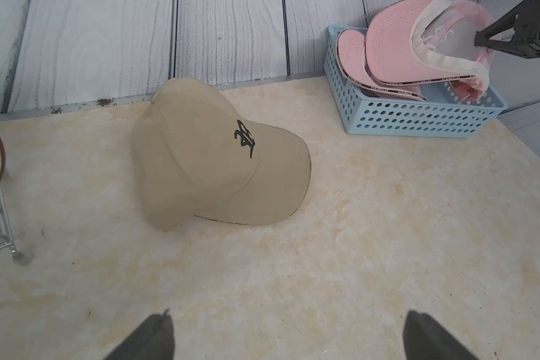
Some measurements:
the brim seen at (269, 199) horizontal side vs hand: left
the tan cap range from camera (cm): 32
distance, fingertips to the blue perforated basket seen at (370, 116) (cm): 41
the tan cap lateral offset from the fingertips (cm): left 7
the brim seen at (269, 199) z distance from camera (cm): 38
